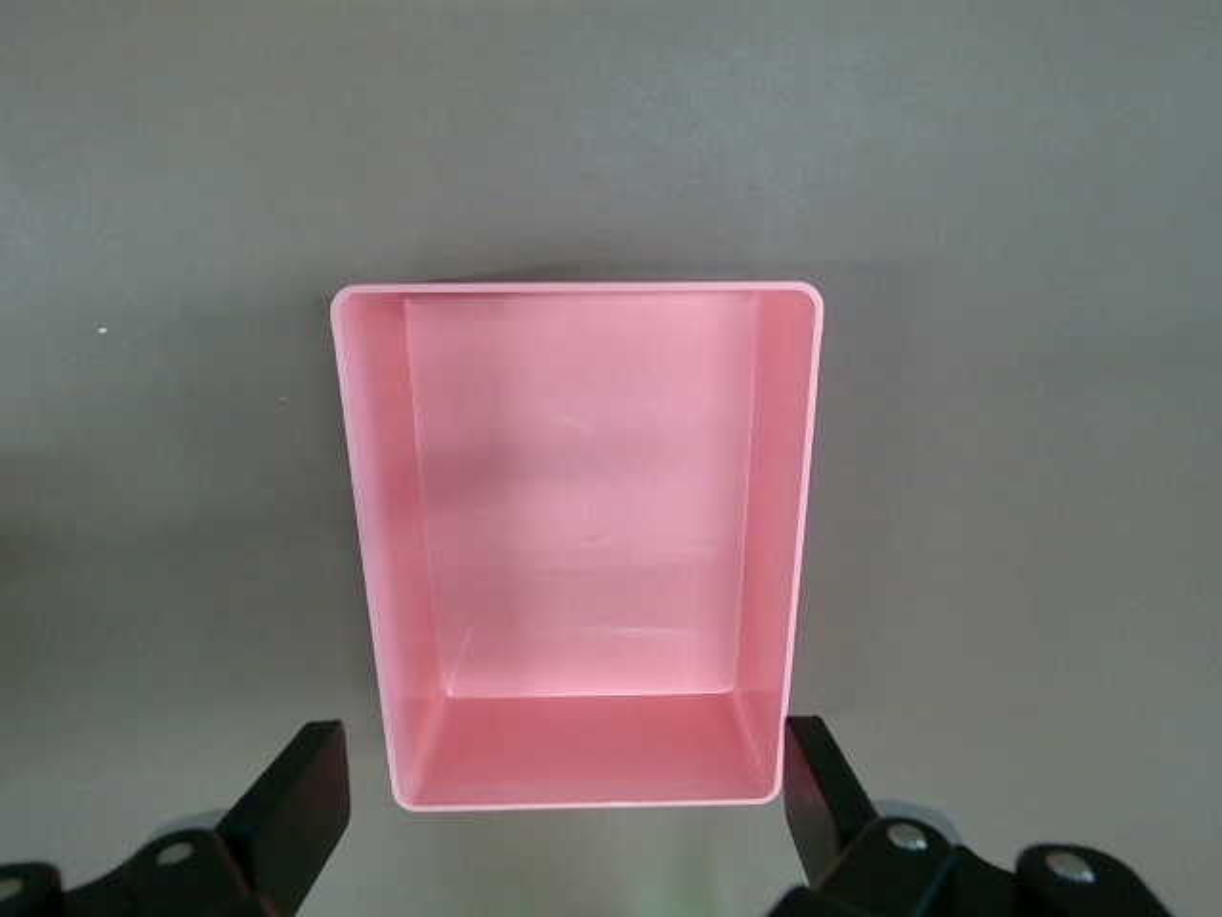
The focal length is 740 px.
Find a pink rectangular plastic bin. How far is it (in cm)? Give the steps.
Pixel: (579, 457)
Endpoints: (576, 285), (581, 805)
Apparent size = √((581 - 576)² + (805 - 285)²) = 520 px
Real size ≈ 32.4 cm
Distance = focal length × real size / apparent size = 740 × 32.4 / 520 = 46.1 cm
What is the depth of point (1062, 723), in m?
0.57
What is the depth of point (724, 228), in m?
0.44
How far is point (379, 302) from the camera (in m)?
0.40
